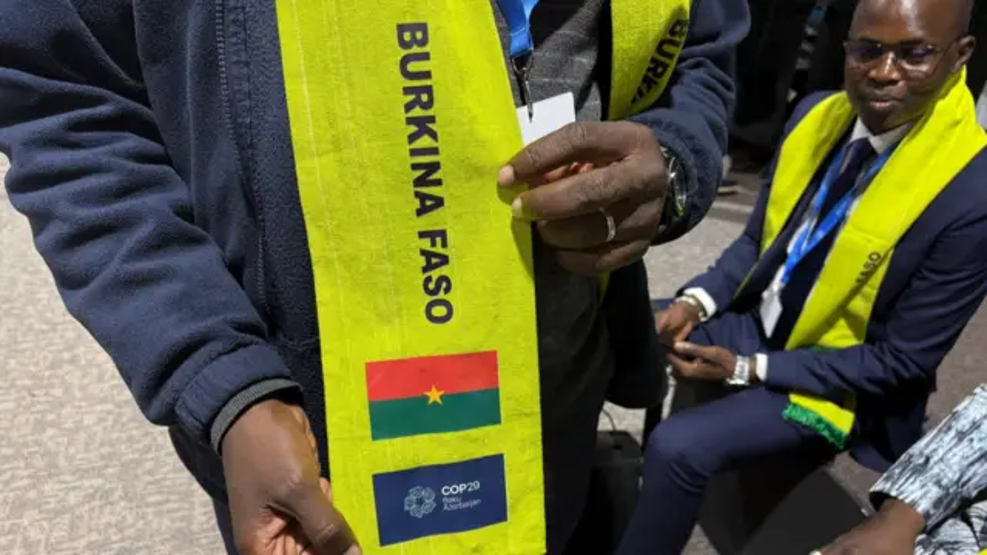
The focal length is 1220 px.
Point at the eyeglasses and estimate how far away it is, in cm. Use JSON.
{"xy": [899, 53], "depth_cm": 183.3}
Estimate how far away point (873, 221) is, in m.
1.84
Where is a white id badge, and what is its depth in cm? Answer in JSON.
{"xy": [546, 117], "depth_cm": 105.4}
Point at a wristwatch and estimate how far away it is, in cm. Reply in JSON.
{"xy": [673, 191], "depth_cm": 109.2}
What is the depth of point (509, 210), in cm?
102.8
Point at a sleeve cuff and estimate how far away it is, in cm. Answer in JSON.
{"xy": [691, 168], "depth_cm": 111.1}
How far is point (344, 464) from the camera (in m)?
1.04
